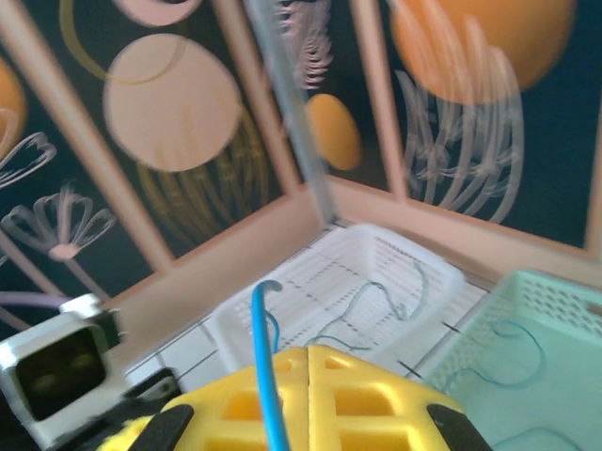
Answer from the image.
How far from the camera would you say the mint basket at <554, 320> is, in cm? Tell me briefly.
Somewhere near 52.4 centimeters.
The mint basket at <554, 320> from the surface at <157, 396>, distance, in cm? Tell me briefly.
53.7 centimeters
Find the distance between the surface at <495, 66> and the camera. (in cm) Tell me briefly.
45.9 centimeters.
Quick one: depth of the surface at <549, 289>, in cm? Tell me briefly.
Roughly 50.9 centimeters.
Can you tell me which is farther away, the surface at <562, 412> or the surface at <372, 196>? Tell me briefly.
The surface at <372, 196> is deeper.
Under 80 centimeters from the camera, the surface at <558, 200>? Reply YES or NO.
YES
